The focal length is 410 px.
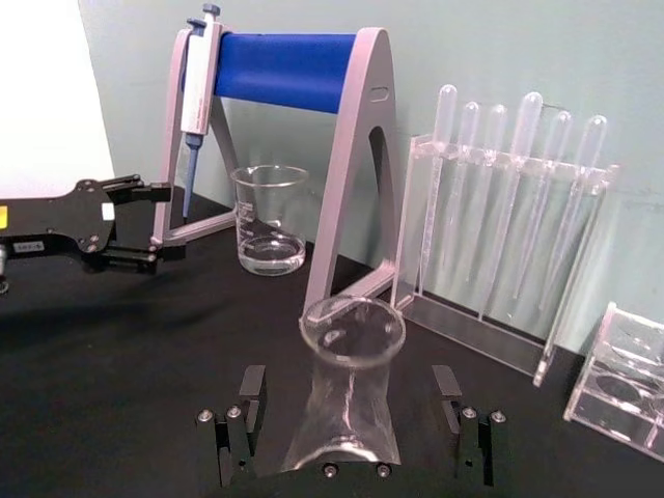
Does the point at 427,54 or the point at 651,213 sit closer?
the point at 651,213

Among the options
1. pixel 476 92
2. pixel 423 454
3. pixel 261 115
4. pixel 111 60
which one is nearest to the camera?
pixel 423 454

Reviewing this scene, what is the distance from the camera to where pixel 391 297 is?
0.43 metres

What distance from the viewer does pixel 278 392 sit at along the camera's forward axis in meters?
0.34

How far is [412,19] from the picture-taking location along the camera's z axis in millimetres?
400

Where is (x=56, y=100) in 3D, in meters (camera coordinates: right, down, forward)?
(-0.602, -0.330, 0.893)

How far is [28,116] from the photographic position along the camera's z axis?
869 millimetres

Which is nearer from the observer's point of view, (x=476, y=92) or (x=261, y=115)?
(x=476, y=92)

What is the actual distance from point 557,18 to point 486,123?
9.7 cm

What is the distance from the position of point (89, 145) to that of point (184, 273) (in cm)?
67.7

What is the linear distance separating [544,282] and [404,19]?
295 mm

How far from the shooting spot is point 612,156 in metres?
0.33

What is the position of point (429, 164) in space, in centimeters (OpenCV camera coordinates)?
(9.1, -7.8, 37.5)

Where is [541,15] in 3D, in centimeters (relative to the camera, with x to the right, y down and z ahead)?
(17.2, -19.0, 32.8)

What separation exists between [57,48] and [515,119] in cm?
96.5

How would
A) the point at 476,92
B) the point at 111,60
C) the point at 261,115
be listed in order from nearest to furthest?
the point at 476,92 → the point at 261,115 → the point at 111,60

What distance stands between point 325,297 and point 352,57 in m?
0.21

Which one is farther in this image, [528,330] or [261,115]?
[261,115]

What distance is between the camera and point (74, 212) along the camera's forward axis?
32.4cm

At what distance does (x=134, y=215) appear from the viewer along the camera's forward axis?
665 mm

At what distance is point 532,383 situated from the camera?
0.35 meters

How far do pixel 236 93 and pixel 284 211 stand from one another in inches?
5.48

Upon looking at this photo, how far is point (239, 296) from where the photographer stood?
0.46 metres
